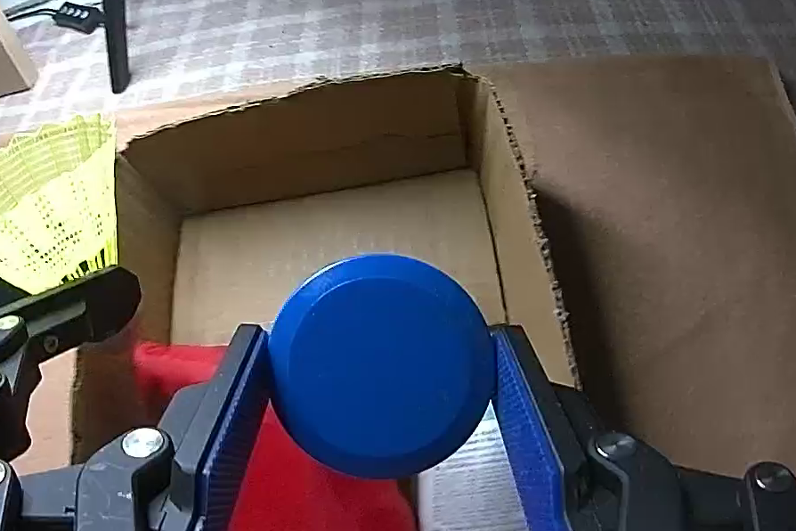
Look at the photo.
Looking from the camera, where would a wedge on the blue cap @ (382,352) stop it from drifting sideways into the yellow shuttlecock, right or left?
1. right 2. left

2

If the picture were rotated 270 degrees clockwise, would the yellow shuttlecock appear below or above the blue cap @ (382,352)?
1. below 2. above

1

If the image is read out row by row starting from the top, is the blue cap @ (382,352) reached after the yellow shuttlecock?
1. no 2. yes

2

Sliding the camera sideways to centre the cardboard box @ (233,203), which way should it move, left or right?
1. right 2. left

2

